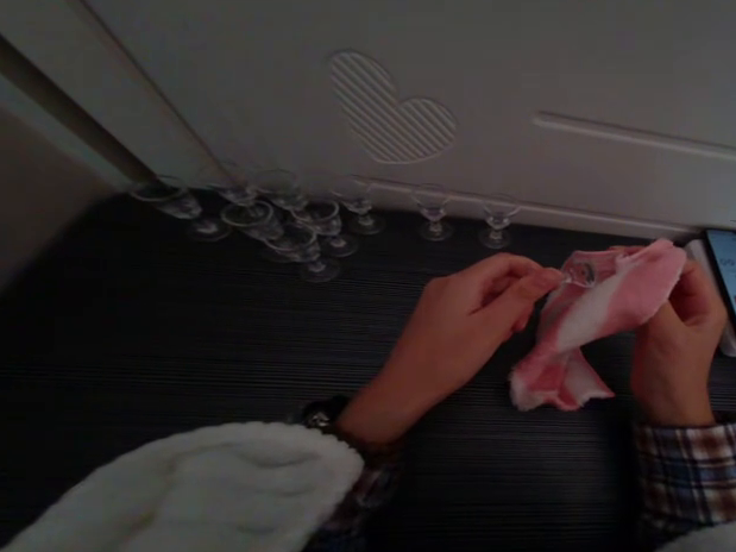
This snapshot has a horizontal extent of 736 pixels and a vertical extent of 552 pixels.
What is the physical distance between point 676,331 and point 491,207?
0.192m

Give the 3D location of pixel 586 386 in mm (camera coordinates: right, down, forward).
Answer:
(131, 96, 210)

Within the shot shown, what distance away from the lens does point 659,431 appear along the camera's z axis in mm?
166

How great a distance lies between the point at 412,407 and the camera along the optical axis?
189mm

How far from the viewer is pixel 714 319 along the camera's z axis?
157mm

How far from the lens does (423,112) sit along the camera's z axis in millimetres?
271

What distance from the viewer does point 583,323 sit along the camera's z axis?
18.4cm

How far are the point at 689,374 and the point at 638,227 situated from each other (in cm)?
19.5

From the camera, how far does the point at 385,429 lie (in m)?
0.190

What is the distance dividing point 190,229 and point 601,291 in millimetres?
338

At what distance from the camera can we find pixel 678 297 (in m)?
0.174

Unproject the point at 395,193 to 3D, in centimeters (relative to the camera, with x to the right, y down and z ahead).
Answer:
(2.1, -8.7, 32.5)

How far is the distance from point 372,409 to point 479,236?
230mm

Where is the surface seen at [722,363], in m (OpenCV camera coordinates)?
(0.278, 0.097, 0.226)

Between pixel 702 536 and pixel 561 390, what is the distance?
0.394 ft

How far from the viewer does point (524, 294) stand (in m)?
0.184

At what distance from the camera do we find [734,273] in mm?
232
